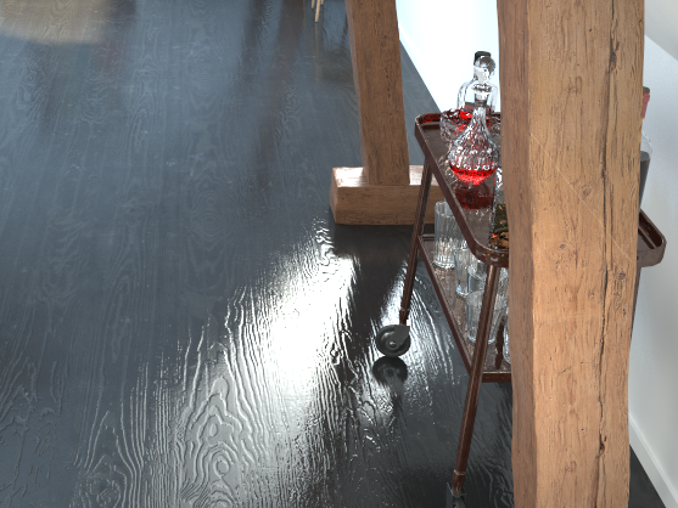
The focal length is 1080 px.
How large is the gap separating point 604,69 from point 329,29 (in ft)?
15.3

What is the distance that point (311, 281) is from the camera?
3.46 m

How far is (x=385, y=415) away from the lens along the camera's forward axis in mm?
2857

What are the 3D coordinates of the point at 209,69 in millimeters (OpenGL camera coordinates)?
(-631, 900, -5238)

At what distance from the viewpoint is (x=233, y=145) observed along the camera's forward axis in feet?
14.5

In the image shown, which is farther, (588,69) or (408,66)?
(408,66)

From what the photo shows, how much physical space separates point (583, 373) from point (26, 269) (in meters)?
2.25

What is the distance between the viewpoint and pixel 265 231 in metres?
3.75

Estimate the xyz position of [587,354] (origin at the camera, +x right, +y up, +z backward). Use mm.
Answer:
(365, -148, -1620)

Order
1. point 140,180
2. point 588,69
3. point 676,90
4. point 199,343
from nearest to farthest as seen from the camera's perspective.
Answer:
point 588,69, point 676,90, point 199,343, point 140,180

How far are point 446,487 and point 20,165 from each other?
2309 millimetres

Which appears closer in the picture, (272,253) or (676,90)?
(676,90)

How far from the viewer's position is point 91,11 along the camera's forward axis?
19.8 feet

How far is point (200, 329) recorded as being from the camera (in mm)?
3167

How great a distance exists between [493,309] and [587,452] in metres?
0.57

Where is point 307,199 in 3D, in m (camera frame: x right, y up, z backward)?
(-0.12, 0.20, -3.99)

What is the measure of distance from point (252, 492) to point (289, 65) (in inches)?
126

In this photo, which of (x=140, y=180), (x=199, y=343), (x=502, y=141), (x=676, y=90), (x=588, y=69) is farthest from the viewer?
(x=140, y=180)

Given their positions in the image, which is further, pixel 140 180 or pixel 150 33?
pixel 150 33

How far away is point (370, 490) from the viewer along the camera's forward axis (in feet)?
8.49

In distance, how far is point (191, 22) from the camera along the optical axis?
5.93 metres

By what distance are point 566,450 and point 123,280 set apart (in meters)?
2.00

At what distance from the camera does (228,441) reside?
107 inches
